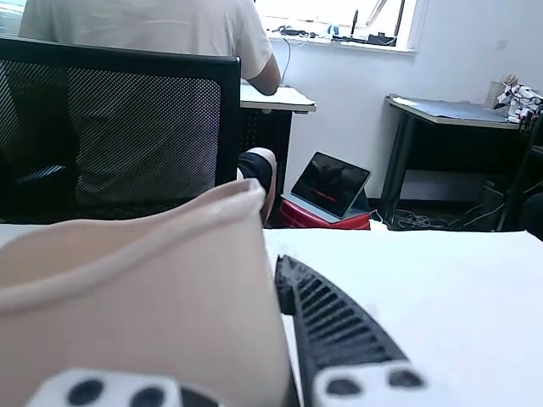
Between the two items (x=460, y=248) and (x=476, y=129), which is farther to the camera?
(x=476, y=129)

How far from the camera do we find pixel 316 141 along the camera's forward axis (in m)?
2.28

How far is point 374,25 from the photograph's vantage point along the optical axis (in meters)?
2.15

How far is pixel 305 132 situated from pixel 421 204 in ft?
3.09

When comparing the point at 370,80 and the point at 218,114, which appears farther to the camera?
the point at 370,80

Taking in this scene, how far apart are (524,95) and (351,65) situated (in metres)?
0.88

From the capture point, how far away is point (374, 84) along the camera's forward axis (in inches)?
87.10

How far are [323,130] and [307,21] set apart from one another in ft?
1.94

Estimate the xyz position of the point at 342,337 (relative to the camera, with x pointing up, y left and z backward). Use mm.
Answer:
(-33, -15, -96)

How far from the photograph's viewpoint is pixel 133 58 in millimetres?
570

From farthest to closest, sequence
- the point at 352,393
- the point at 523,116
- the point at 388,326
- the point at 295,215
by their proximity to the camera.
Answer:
the point at 523,116 > the point at 295,215 > the point at 388,326 > the point at 352,393

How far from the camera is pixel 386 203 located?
7.805 ft

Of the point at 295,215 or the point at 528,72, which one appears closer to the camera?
the point at 295,215

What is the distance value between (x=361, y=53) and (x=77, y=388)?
7.501 ft

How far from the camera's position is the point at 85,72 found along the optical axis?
0.57 m

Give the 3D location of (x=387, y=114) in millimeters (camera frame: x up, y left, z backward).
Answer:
(534, -637, -2297)

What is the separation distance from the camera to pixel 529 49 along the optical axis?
2265 mm

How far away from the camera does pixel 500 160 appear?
2.33 metres

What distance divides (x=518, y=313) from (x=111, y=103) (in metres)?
0.61

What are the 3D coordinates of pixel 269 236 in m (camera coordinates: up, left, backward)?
(-0.041, 0.014, -0.468)

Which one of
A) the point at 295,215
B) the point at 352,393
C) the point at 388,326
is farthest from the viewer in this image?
the point at 295,215

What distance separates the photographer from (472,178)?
2.51 metres

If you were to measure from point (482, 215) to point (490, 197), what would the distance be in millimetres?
121
